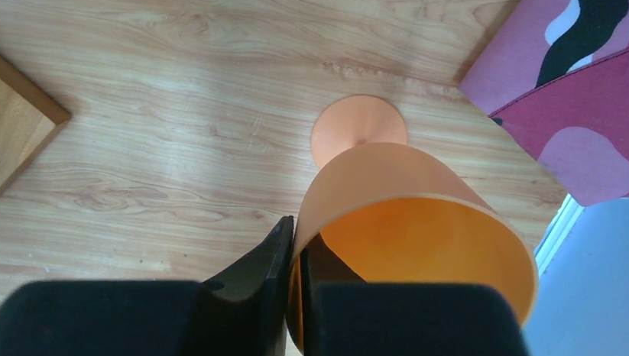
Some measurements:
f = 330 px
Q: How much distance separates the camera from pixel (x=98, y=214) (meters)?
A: 0.289
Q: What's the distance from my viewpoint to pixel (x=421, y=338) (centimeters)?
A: 3.0
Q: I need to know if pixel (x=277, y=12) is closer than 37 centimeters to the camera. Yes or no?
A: yes
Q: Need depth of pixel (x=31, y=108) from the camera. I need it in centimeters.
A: 22.3
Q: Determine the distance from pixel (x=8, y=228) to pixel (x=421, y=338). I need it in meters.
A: 0.397
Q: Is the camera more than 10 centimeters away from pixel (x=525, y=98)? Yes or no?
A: yes
